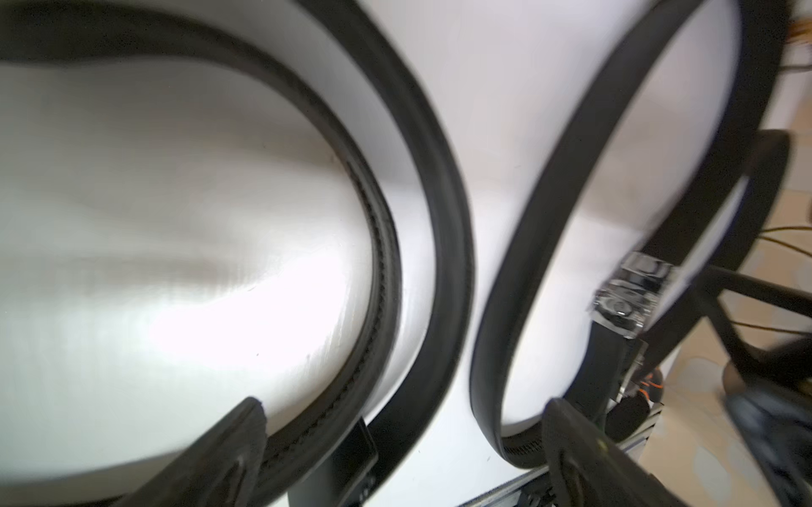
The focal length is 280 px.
Distance of the silver buckle at (627, 296) from the gripper fingertips (inches)?
10.8
